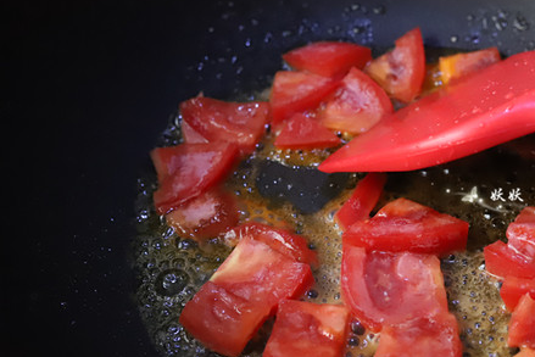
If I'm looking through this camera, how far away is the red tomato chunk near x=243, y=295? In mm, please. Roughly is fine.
320 mm

